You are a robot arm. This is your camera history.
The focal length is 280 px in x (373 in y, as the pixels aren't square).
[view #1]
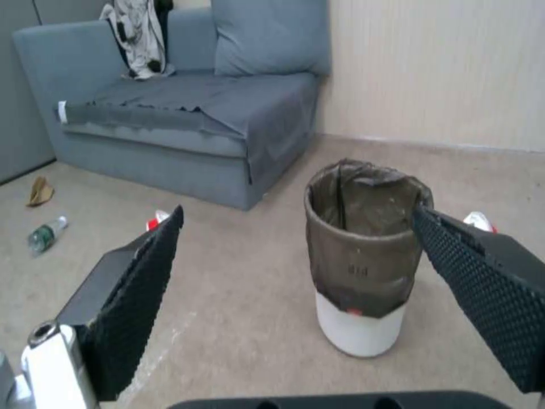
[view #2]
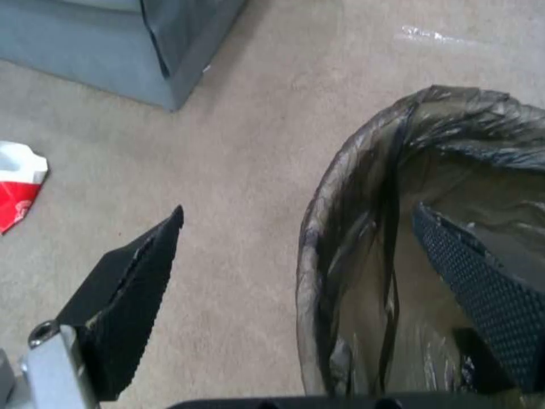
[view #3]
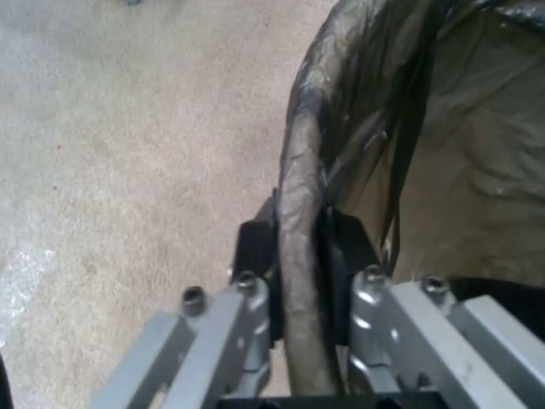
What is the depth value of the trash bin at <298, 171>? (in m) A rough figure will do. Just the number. 0.1
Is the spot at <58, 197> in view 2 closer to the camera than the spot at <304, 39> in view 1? Yes
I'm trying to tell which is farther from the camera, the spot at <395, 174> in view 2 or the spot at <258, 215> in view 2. spot at <258, 215> in view 2
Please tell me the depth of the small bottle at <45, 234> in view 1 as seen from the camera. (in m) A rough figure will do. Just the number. 1.0
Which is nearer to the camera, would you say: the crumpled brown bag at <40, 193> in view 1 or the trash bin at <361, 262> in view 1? trash bin
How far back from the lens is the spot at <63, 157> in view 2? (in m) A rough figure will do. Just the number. 0.6
